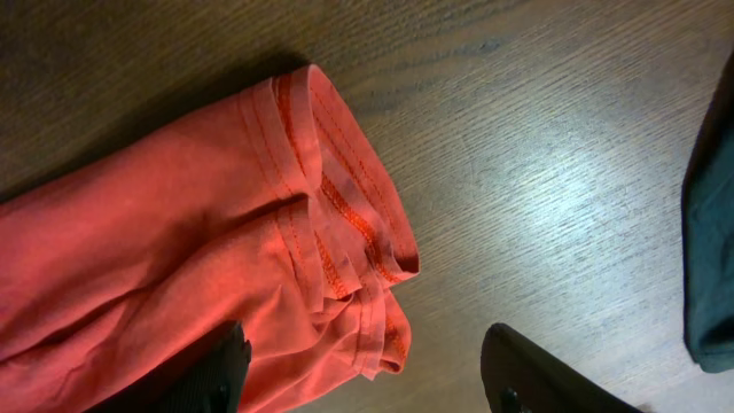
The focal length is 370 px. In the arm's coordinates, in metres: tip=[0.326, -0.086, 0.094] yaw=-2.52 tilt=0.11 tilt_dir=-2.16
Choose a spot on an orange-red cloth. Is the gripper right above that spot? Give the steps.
Orange-red cloth: pixel (233, 223)
Going straight down, the gripper lands at: (345, 205)
Offset right in the picture ≈ -0.050 m
Offset up in the picture ≈ -0.001 m
Picture right, in the arm's axes = (cos(yaw), sin(yaw)) = (cos(-2.52), sin(-2.52)) = (-0.813, -0.582)
Picture up, in the arm's axes = (-sin(yaw), cos(yaw)) = (0.582, -0.813)
Move = offset right × picture right + offset up × picture up = -0.050 × (-0.813, -0.582) + (-0.001) × (0.582, -0.813) = (0.040, 0.030) m
Target = tip + move = (0.326, -0.086) + (0.040, 0.030) = (0.366, -0.056) m
Length of the move = √(0.040² + 0.030²) = 0.050 m
Lined up (within 0.02 m)? 0.050 ≥ 0.02, so no
